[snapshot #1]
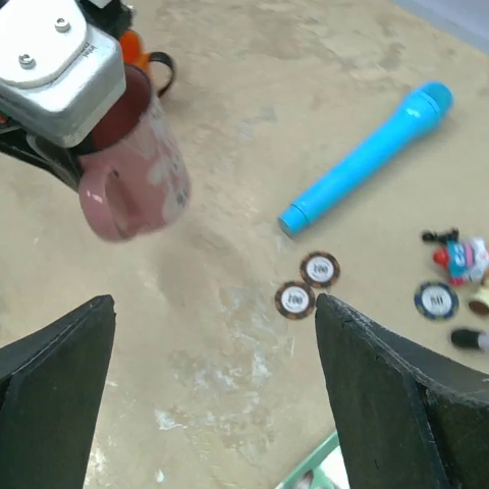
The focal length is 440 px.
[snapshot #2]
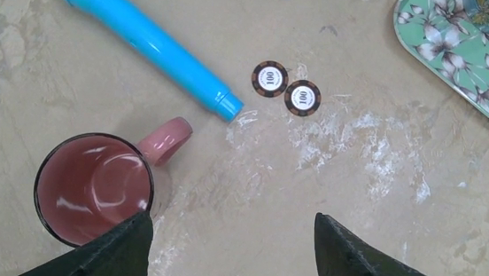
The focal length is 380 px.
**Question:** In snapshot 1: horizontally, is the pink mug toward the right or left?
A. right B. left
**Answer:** B.

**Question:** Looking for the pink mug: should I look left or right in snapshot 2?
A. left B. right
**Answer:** A.

